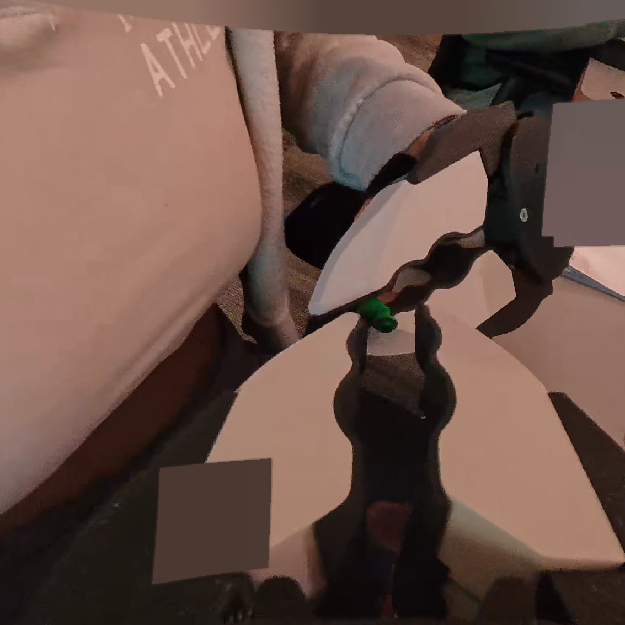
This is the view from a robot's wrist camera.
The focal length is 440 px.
### please estimate depth for the point at <434, 575>
18.5 cm.

### please estimate depth for the point at <54, 416>
16.6 cm.

### please estimate depth for the point at <73, 144>
14.3 cm.

### please estimate depth for the point at <211, 205>
20.2 cm.

### please estimate depth for the point at <507, 556>
5.7 cm.

### please estimate depth for the point at <1, 83>
12.8 cm.

